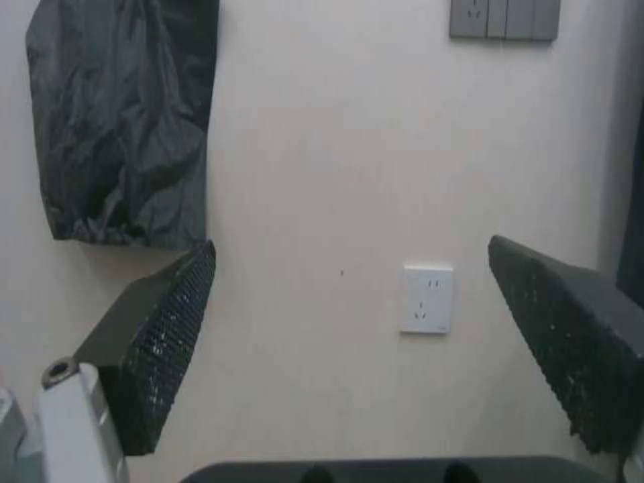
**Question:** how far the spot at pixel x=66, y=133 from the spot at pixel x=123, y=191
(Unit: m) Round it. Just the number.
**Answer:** 0.10

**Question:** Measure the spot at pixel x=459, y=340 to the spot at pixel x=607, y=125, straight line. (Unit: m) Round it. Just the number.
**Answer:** 0.38

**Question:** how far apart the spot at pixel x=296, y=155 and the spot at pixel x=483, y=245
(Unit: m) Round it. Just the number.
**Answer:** 0.35

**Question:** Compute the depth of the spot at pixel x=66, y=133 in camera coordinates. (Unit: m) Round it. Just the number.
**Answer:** 0.44

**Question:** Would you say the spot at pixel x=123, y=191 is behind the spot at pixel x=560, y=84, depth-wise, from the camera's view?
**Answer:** no

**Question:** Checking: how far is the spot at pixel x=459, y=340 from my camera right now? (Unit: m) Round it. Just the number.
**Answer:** 0.60

